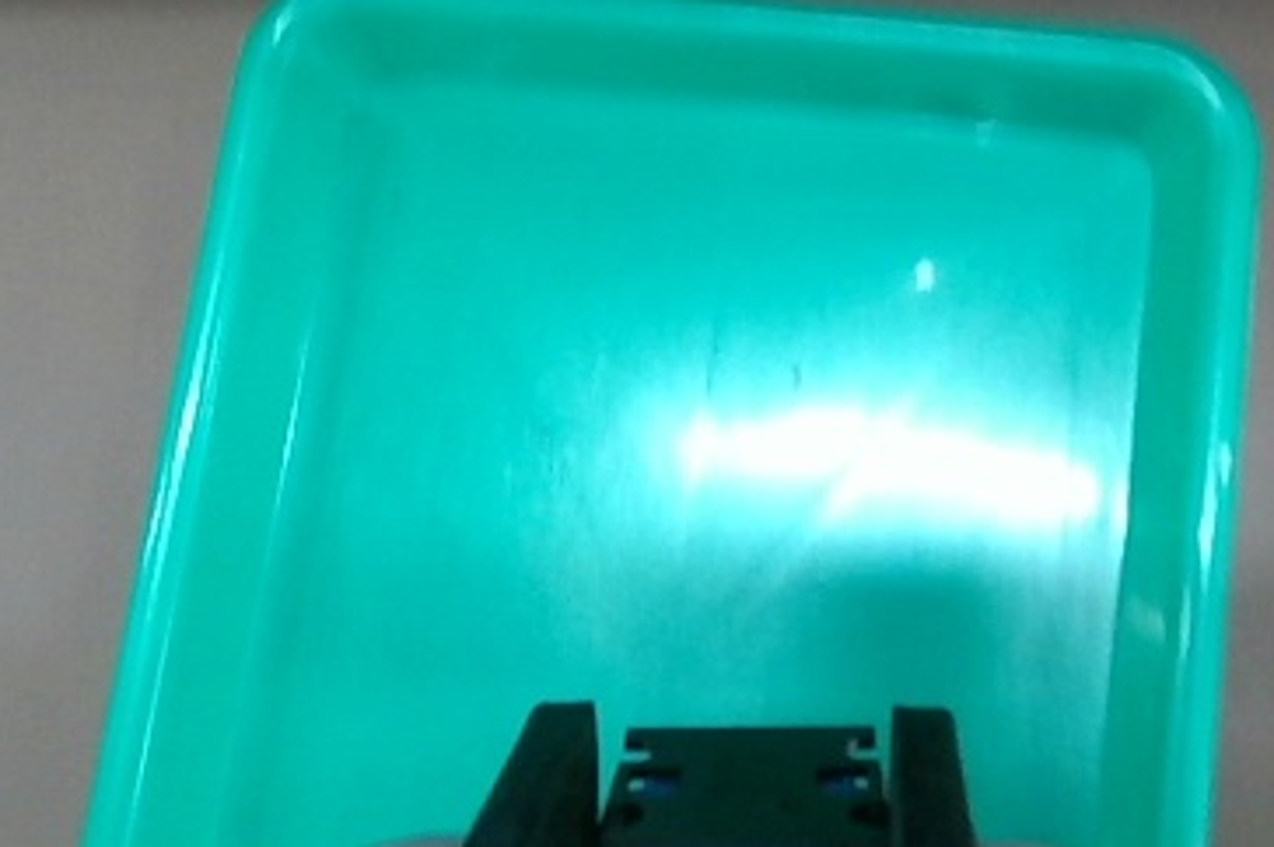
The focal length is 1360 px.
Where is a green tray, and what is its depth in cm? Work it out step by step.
Position in the image: (677, 362)
Edge pixels: (167, 435), (1230, 527)
Size in pixels = √((1230 − 167)² + (527 − 435)²) = 1067 px
Real size ≈ 24.9 cm
Distance = focal length × real size ÷ size in pixels = 1360 × 24.9 ÷ 1067 = 31.7 cm
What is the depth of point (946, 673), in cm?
32.4
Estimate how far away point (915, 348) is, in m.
0.339
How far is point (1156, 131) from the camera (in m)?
0.333
